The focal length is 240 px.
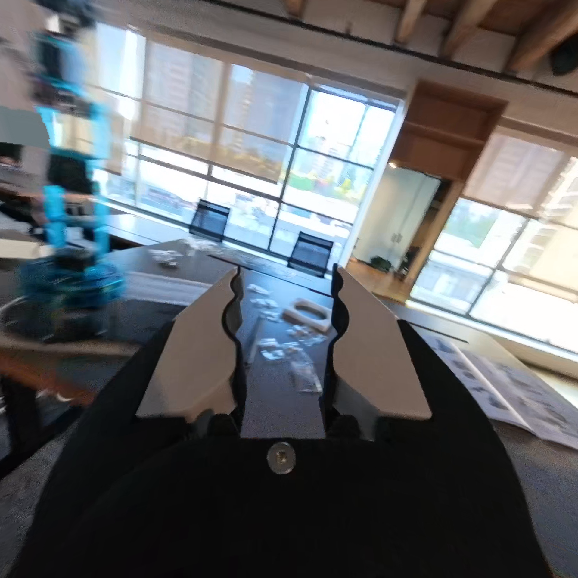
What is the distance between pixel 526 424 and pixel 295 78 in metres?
4.04

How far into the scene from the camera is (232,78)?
334.4cm

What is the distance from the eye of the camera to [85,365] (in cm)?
31.2

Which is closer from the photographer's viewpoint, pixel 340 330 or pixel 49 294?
pixel 340 330

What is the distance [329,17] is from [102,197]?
385.1cm

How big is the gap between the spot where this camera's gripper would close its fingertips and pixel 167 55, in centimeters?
488.7

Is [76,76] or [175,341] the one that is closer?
[175,341]

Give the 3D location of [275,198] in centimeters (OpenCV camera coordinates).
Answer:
(-21.4, -141.8, 378.9)

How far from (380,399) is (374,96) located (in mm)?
3957

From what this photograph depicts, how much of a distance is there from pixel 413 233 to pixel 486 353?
2.63 metres

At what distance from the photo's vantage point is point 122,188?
4140 mm

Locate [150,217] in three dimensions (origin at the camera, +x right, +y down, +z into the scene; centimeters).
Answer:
(-232.7, -119.8, 408.0)

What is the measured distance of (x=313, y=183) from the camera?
362.5cm

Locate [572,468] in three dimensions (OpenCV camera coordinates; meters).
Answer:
(0.449, 0.284, 0.384)

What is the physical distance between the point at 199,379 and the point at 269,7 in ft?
13.90

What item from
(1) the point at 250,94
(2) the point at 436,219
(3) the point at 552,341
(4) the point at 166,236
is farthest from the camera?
(3) the point at 552,341

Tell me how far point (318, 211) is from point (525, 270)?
10.199ft

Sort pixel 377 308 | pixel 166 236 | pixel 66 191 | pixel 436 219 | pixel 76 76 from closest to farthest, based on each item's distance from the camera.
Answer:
pixel 377 308, pixel 76 76, pixel 66 191, pixel 166 236, pixel 436 219

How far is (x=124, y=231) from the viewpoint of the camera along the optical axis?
2016 millimetres

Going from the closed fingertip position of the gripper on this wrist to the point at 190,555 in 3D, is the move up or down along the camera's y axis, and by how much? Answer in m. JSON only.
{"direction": "down", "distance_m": 0.057}

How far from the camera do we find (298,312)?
1.963 feet

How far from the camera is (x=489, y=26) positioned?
2.53 m

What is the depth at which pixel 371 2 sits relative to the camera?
8.637 feet

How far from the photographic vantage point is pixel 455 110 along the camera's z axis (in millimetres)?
2758

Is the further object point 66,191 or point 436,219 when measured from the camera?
point 436,219

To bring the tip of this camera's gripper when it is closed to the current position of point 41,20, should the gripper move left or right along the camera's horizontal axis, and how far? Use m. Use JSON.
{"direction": "left", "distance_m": 0.241}

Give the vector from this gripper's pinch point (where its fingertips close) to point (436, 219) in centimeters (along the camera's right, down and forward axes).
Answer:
(178.0, -83.1, 277.6)
